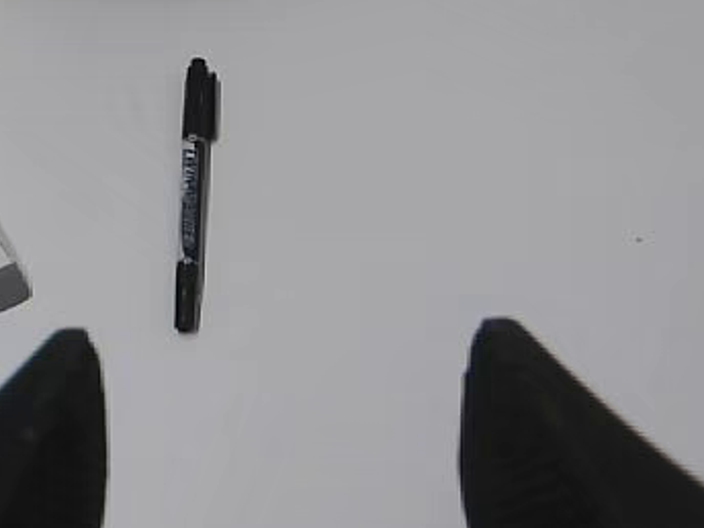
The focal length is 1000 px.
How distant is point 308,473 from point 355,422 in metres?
0.025

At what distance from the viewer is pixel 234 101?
0.445 metres

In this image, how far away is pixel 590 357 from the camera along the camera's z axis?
383 millimetres

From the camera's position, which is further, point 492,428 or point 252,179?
point 252,179

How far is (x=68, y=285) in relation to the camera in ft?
1.267

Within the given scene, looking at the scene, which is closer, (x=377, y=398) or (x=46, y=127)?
(x=377, y=398)

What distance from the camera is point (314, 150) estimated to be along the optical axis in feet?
1.415

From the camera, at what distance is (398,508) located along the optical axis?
346mm

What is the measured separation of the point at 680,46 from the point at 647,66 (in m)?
0.022

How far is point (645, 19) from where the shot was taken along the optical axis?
48.9 cm

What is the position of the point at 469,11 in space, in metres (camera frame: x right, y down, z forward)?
(0.057, -0.123, 0.486)

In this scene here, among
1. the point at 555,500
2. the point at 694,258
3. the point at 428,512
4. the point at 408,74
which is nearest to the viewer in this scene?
the point at 555,500

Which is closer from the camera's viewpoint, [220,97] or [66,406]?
[66,406]

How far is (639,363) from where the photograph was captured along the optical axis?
0.383m

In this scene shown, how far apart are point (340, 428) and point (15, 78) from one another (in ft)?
0.730

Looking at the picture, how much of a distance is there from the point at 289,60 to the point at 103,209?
116mm

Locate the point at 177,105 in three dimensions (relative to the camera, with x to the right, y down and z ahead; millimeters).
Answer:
(-78, -71, 442)

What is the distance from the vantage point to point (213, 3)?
18.91 inches

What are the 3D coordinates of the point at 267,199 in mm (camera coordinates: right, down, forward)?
(-35, -27, 415)

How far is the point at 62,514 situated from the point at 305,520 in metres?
0.250

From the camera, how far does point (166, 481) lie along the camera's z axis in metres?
0.346

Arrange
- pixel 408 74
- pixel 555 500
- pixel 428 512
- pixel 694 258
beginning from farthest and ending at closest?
pixel 408 74 > pixel 694 258 > pixel 428 512 > pixel 555 500

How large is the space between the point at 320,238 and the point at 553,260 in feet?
0.306
